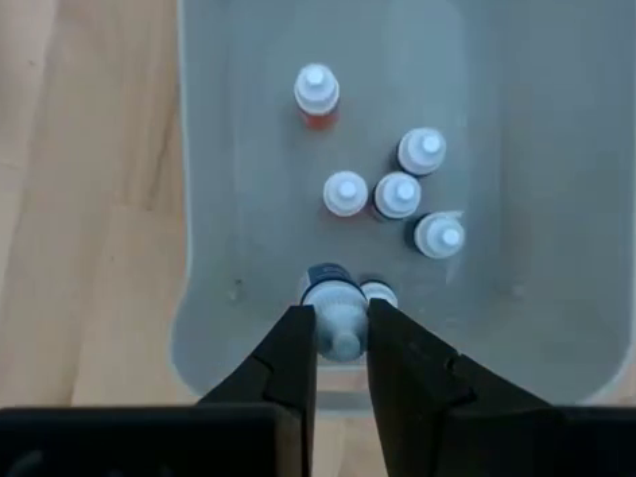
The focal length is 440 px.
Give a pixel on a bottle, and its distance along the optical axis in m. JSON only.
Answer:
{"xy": [333, 310], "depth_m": 0.099}

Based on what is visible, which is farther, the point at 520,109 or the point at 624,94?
the point at 520,109

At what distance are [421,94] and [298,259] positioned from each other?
0.312ft

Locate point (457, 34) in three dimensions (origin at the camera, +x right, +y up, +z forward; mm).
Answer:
(64, 94, 203)

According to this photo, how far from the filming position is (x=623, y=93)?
12.2cm

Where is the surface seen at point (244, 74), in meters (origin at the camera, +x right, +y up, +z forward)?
(-0.035, 0.077, 0.205)

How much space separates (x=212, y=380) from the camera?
12.8cm

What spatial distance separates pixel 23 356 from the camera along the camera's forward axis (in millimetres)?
211

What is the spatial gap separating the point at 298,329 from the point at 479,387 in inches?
1.34

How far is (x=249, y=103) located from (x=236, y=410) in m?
0.19

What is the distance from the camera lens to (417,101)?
0.20 m

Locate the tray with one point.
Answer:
(206, 200)

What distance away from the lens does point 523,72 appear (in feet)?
0.64

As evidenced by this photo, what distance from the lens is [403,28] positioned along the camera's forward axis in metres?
0.20

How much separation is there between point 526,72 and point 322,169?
0.321 ft

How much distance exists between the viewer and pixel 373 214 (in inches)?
8.06

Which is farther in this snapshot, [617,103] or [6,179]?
[6,179]

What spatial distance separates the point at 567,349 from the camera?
0.13 meters

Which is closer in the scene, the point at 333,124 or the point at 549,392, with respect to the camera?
the point at 549,392
